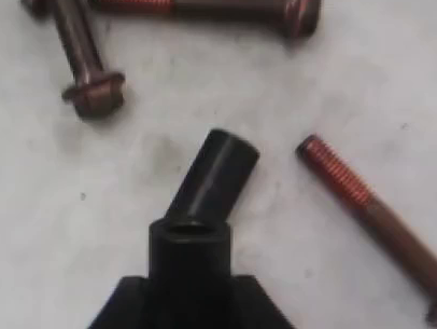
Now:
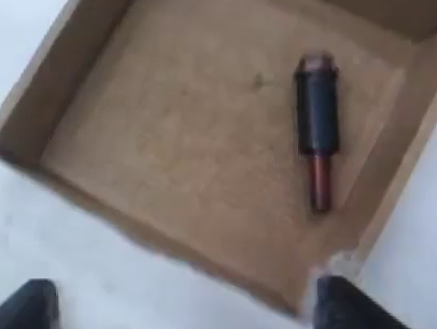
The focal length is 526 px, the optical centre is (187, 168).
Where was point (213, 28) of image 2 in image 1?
out of view
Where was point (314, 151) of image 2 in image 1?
out of view
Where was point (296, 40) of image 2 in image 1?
out of view
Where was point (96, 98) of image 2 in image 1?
out of view
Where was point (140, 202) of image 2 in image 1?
out of view
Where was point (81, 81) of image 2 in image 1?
out of view
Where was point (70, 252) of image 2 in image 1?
out of view
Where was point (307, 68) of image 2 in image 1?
out of view
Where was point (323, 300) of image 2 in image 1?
on the gripper
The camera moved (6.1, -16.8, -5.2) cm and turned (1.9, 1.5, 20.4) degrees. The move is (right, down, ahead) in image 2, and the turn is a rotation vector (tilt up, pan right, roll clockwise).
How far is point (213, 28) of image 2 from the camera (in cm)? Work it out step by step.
Match in image 1: out of view, so can't triangulate
Depth: about 26.4 cm
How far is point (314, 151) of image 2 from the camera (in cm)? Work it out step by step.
Match in image 1: out of view, so can't triangulate
Depth: about 23.9 cm
